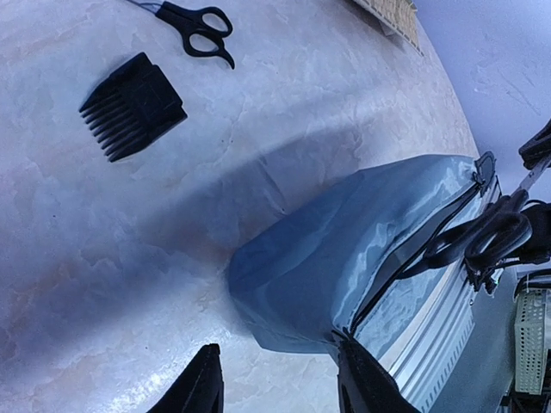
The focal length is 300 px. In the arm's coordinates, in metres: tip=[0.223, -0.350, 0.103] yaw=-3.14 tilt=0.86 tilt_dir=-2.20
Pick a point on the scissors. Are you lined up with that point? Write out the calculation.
Scissors: pixel (188, 21)
Where the gripper would land, going straight down: (192, 319)
Offset right in the image ≈ -0.021 m
Offset up in the image ≈ 0.206 m
Image right, in the arm's axes = (cos(yaw), sin(yaw)) = (cos(-3.14), sin(-3.14)) = (-1.000, -0.002)
Image up, in the arm's axes = (-sin(yaw), cos(yaw)) = (0.002, -1.000)
Move = offset right × image right + offset up × image up = -0.021 × (-1.000, -0.002) + 0.206 × (0.002, -1.000) = (0.021, -0.206) m
Target = tip + move = (0.223, -0.350) + (0.021, -0.206) = (0.244, -0.556) m
Distance to move = √(0.021² + (-0.206)²) = 0.207 m
Lined up (within 0.02 m)? 0.207 ≥ 0.02, so no
